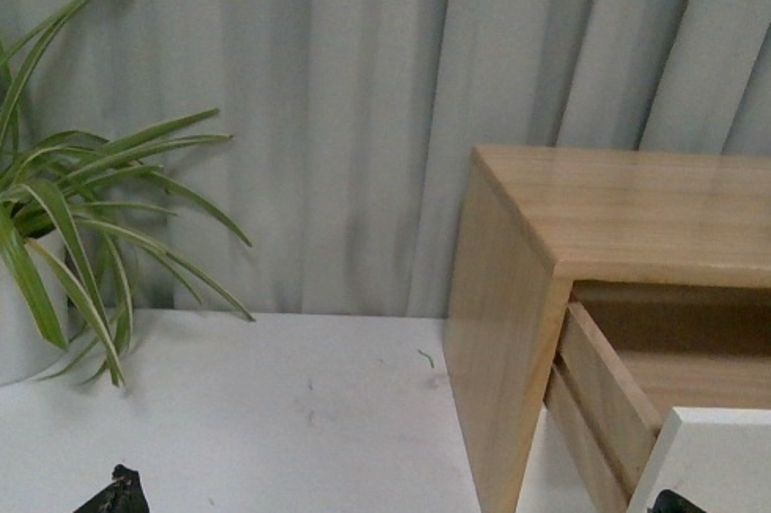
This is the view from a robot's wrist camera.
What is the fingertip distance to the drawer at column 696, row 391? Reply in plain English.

From the end effector fingertips to the drawer at column 696, row 391 it is 34.6 cm.

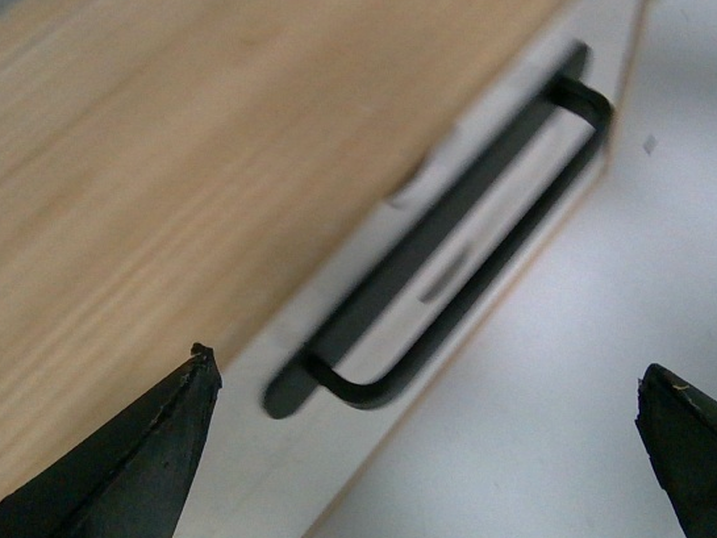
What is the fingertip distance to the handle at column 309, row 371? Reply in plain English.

From the end effector fingertips to the handle at column 309, row 371 it is 9.7 cm.

